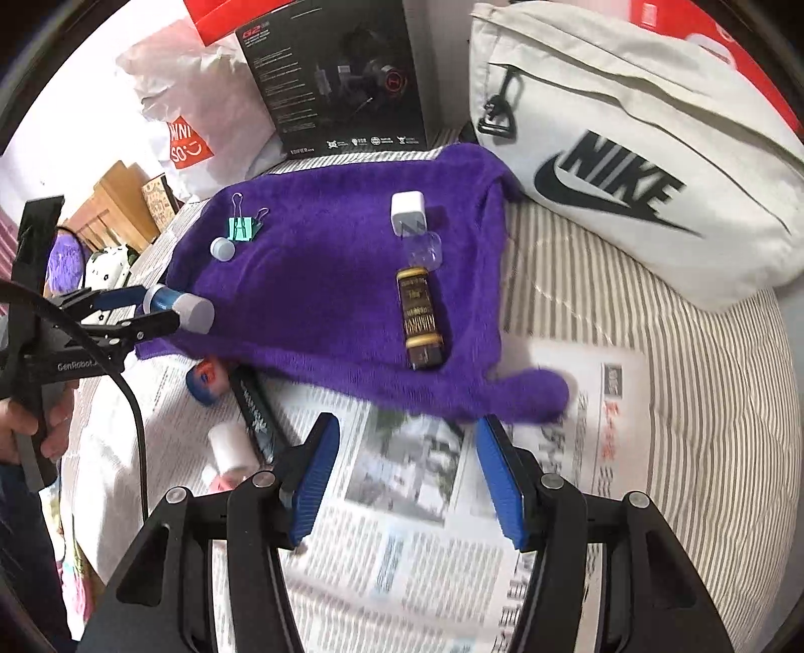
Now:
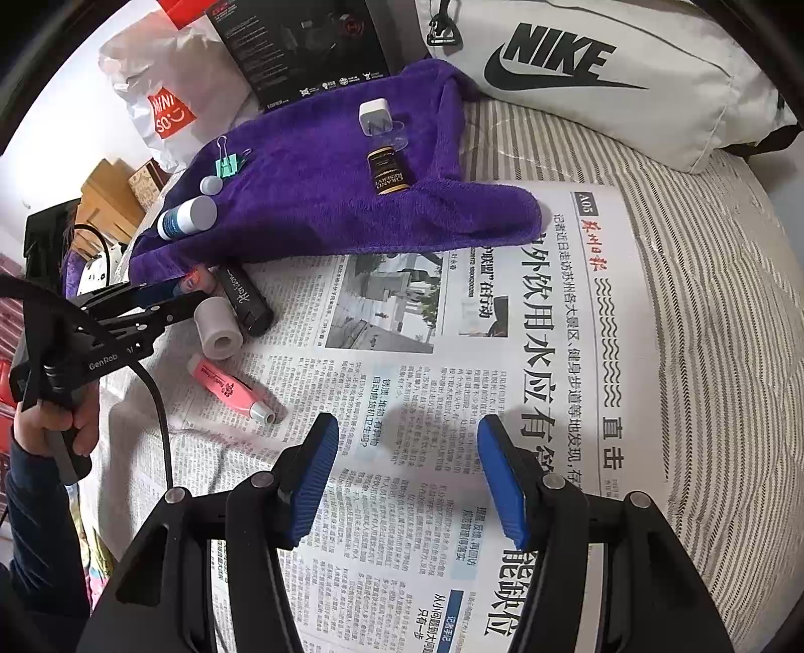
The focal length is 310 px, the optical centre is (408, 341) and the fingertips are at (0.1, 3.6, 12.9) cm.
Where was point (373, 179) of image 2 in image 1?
[402, 312]
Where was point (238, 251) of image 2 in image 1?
[249, 363]
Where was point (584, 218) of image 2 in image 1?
[607, 399]
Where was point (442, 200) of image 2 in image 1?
[478, 396]
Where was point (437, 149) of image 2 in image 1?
[476, 299]
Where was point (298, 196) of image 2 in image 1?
[317, 311]
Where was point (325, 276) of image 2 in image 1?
[345, 421]
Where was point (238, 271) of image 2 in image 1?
[252, 384]
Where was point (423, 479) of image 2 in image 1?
[425, 622]
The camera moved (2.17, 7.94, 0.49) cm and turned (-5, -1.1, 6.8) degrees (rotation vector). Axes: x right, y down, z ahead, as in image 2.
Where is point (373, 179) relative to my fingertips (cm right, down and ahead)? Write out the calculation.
In image 1: (402, 312)
Lens distortion: too large to triangulate
Depth ≈ 19.5 cm
Right of the camera ≈ -2.5 cm
Down from the camera ≈ -11.4 cm
From the fingertips = (right, down, depth) − fingertips = (-2.5, -11.4, 19.5) − (0.1, 3.6, 12.9) = (-2.6, -15.0, 6.6) cm
Between the fingers? no
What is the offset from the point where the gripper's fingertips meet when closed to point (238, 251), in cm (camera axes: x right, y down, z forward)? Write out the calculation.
In image 1: (249, 363)
Lens distortion: too large to triangulate
Depth ≈ 19.8 cm
Right of the camera ≈ -12.6 cm
Down from the camera ≈ -6.7 cm
From the fingertips = (right, down, depth) − fingertips = (-12.6, -6.7, 19.8) − (0.1, 3.6, 12.9) = (-12.7, -10.3, 6.9) cm
Between the fingers? no
